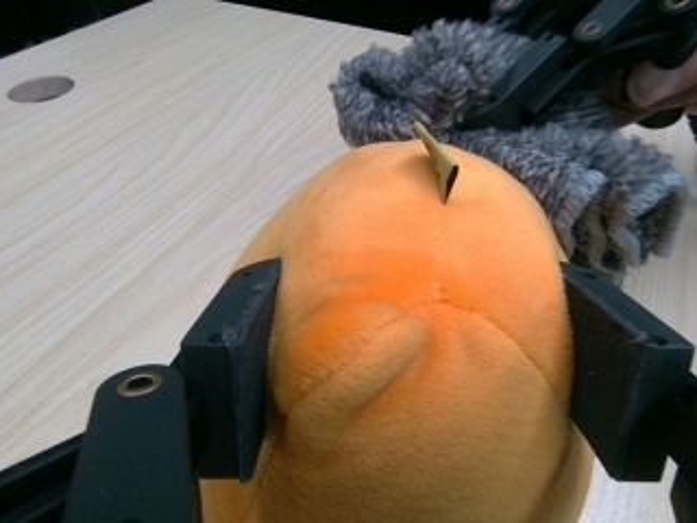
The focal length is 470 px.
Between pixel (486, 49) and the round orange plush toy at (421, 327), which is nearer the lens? the round orange plush toy at (421, 327)
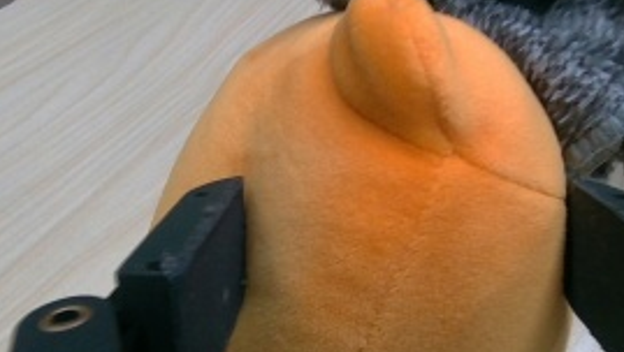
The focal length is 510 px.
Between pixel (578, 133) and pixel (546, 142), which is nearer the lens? pixel (546, 142)
